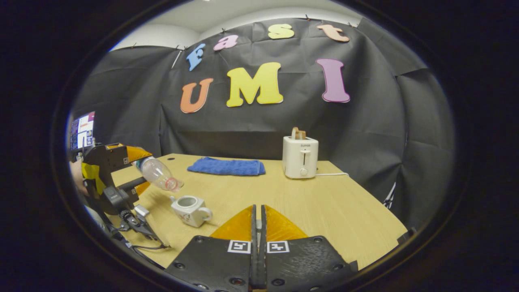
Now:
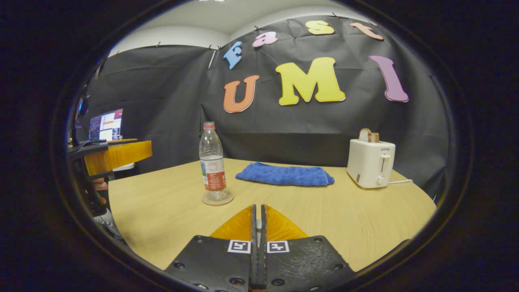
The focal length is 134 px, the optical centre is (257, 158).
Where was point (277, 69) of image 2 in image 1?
[228, 73]
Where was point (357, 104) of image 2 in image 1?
[293, 106]
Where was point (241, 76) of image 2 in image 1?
[198, 78]
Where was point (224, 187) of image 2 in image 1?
[177, 178]
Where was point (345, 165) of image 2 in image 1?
[281, 159]
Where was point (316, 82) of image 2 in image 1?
[259, 86]
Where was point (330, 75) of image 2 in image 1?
[272, 79]
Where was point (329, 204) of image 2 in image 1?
[251, 188]
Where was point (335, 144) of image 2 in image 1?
[273, 141]
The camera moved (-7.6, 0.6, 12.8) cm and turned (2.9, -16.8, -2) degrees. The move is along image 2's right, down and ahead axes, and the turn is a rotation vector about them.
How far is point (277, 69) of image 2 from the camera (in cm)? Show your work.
Same point in image 1: (228, 73)
Lens distortion: too large to triangulate
Estimated depth ≈ 67.2 cm
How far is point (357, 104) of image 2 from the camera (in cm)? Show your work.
Same point in image 1: (293, 106)
Lens distortion: too large to triangulate
Estimated depth ≈ 44.8 cm
